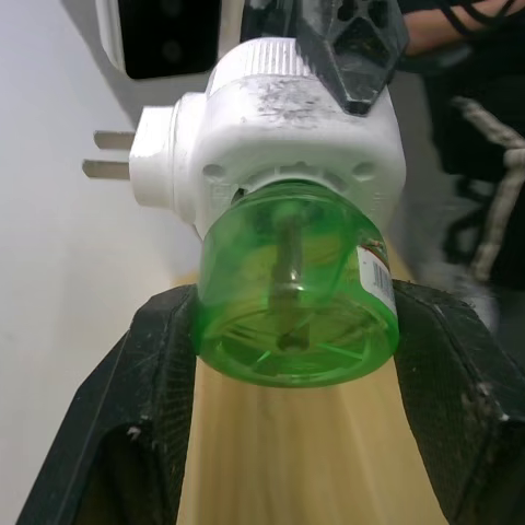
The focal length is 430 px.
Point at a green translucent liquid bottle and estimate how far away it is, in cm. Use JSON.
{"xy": [296, 308], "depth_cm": 7.8}
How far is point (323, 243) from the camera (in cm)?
8.3
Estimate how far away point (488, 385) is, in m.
0.061
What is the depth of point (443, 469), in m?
0.069
